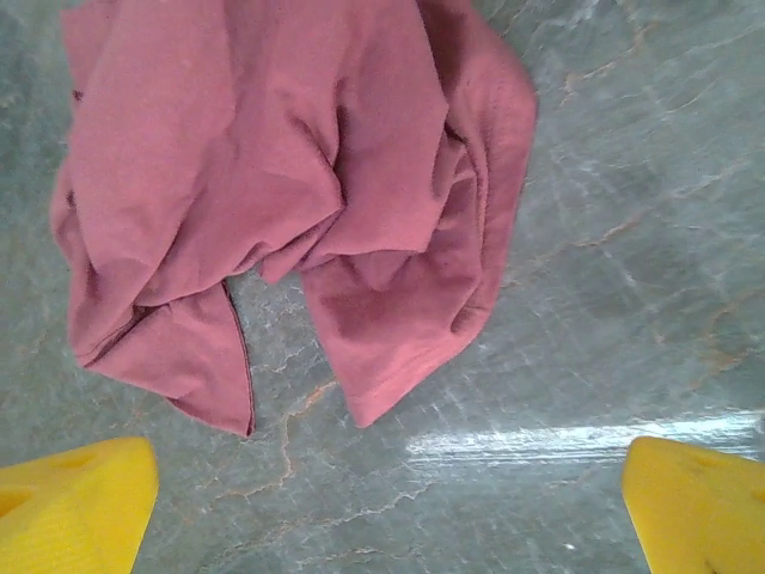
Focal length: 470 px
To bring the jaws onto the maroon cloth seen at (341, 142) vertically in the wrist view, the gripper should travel 3.4 centimeters up.
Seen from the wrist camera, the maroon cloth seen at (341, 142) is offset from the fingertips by 2.3 centimeters left.
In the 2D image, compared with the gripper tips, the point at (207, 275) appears higher.
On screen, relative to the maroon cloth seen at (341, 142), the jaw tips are lower.
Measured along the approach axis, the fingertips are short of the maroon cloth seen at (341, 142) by 16.5 centimeters.
